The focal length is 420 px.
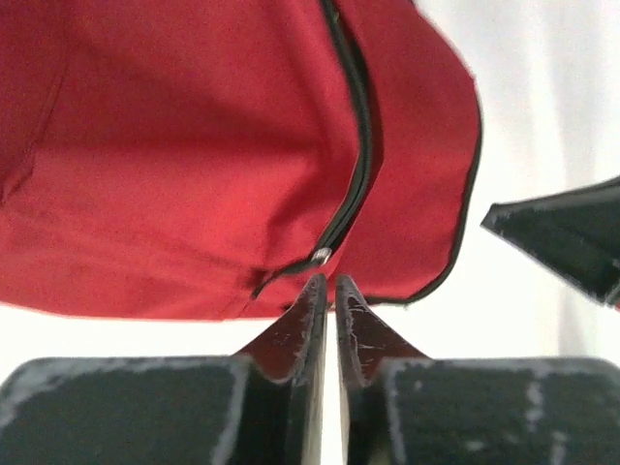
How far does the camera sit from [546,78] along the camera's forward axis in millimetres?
507

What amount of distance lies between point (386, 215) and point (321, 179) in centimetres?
11.9

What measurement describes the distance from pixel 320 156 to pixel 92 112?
122 mm

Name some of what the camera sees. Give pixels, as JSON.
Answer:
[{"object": "black zip", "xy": [364, 147]}]

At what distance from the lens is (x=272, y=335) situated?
9.1cm

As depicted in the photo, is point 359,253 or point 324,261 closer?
point 324,261

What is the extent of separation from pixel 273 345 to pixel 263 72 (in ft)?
0.662

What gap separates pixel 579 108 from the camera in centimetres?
54.0

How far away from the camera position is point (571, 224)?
0.757 feet

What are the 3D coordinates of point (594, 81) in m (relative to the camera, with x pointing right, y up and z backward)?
(0.398, 0.211, -0.554)

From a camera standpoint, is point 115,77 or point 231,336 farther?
point 231,336

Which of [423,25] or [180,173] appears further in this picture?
[423,25]

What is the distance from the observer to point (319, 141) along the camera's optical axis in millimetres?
247

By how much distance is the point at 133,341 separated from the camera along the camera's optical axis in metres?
0.308

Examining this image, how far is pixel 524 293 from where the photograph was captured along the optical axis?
49.7 cm

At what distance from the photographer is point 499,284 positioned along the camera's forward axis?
1.560ft

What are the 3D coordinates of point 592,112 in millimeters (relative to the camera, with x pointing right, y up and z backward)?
(394, 167, -553)

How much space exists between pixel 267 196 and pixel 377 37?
7.19 inches
